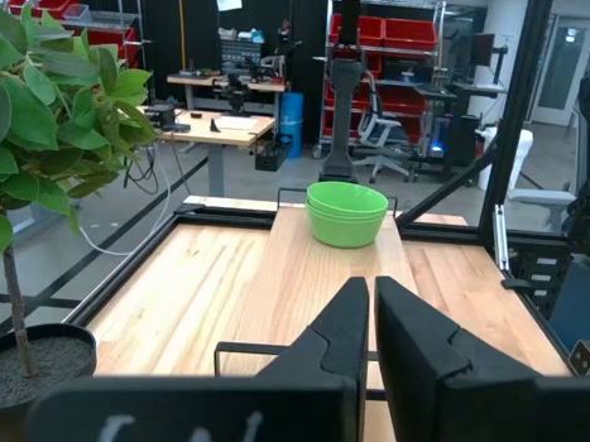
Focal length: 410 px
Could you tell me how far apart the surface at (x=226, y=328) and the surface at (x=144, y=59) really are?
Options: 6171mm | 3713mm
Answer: 3713mm
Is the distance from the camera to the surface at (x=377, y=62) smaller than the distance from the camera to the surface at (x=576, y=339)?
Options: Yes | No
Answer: No
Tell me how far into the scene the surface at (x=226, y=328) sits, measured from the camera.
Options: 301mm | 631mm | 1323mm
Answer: 631mm
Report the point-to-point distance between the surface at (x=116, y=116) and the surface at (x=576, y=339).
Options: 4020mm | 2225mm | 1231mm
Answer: 1231mm
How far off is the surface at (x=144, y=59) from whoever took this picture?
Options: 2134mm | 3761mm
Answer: 3761mm
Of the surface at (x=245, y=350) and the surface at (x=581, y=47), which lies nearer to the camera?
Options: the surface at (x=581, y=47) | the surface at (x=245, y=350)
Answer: the surface at (x=245, y=350)
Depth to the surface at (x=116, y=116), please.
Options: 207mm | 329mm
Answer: 329mm
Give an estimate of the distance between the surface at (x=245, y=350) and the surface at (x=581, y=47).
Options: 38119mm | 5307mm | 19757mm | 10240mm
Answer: 5307mm
